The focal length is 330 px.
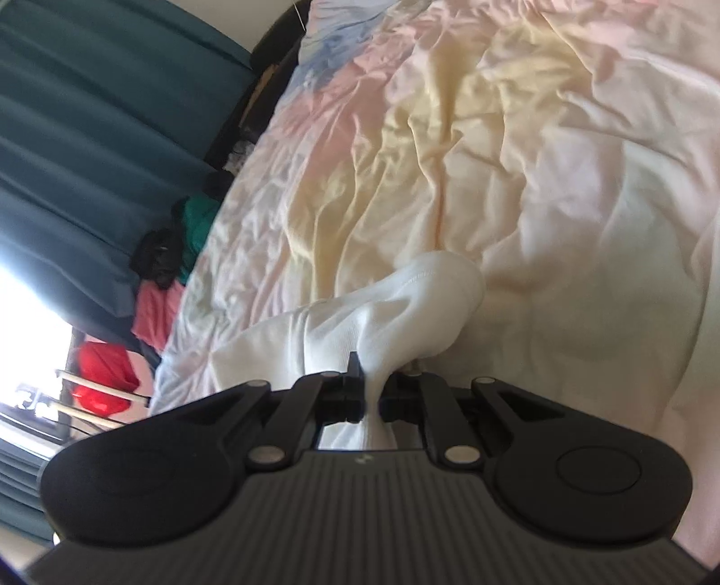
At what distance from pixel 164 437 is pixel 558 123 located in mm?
251

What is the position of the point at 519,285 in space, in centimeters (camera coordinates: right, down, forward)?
(8.7, 0.3, 17.7)

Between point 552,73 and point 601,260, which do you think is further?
point 552,73

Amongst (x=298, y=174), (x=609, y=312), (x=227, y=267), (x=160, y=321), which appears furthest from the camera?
(x=160, y=321)

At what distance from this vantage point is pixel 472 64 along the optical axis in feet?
0.853

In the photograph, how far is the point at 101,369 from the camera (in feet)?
3.089

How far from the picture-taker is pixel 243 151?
1306 mm

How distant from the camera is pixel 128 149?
118.9 cm

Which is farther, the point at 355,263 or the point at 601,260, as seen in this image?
the point at 355,263

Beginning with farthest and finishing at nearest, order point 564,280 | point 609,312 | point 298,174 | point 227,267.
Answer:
point 227,267 > point 298,174 > point 564,280 > point 609,312

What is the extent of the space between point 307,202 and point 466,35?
0.853 feet

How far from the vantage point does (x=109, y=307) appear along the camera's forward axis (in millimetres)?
1180

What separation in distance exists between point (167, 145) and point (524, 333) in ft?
5.474

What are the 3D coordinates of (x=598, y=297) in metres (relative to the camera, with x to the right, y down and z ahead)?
(0.114, 0.008, 0.136)

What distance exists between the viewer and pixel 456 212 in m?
0.228

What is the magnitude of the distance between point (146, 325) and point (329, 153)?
117.4 centimetres

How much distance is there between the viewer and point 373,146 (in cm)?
33.1

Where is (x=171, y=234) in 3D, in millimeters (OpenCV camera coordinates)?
(-733, -171, 1103)

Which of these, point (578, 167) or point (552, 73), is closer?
point (578, 167)

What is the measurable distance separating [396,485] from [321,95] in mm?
567

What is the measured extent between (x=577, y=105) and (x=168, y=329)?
133.1 cm

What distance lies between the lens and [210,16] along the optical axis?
4.044ft

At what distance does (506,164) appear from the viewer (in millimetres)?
210
